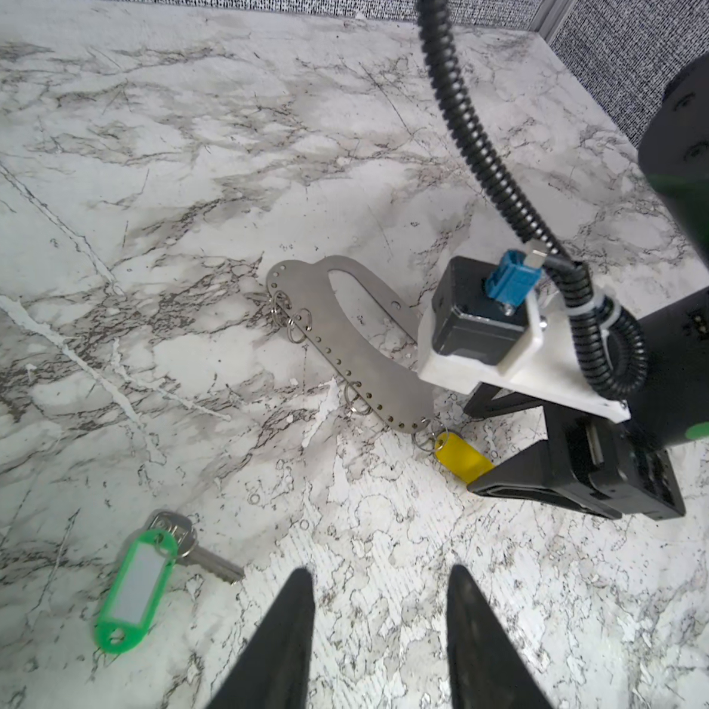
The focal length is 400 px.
Say the green tag near <138, 578> is blown rightward. Does it drift toward the middle or the edge of the image? Answer in JSON.
=> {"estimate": "the middle"}
If you extend the line from the green tag near <138, 578> through the yellow tag near <463, 454> beyond the yellow tag near <463, 454>, does it keep heading left or right horizontally? Answer in JSON.
=> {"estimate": "right"}
